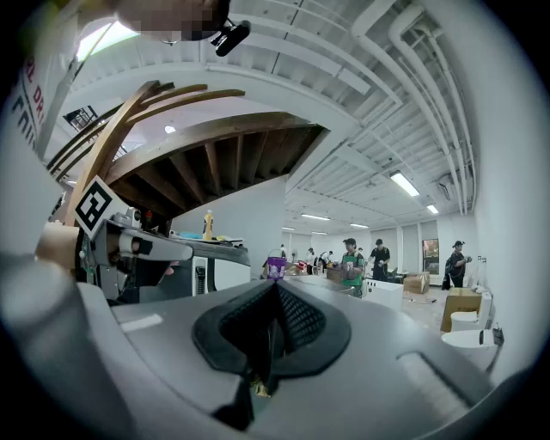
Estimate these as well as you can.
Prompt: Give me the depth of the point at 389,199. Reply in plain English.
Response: Approximately 2.97 m.

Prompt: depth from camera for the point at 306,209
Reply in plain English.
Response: Approximately 4.40 m.

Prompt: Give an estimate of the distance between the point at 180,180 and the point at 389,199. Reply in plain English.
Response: My estimate is 4.54 m.

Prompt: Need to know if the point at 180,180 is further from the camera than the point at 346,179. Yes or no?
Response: no

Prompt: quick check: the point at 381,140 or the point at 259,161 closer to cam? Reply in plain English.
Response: Closer: the point at 381,140

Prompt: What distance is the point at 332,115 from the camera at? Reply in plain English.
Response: Roughly 1.04 m from the viewpoint.

